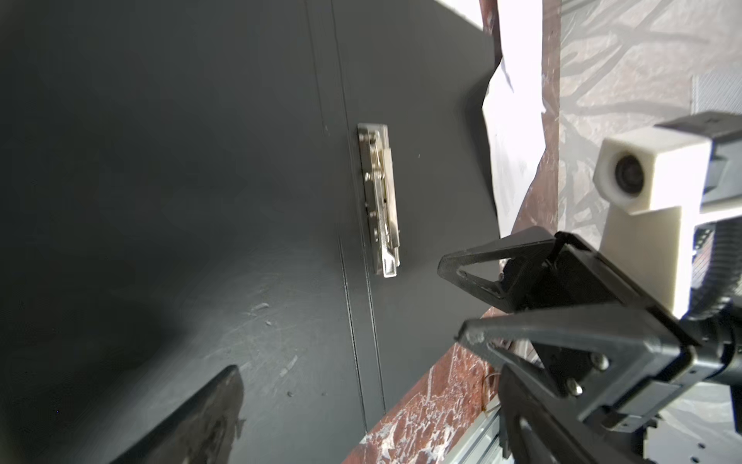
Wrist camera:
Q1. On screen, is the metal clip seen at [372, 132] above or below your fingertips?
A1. above

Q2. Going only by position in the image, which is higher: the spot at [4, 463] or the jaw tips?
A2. the jaw tips

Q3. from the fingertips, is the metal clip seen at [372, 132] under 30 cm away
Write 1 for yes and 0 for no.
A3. 1

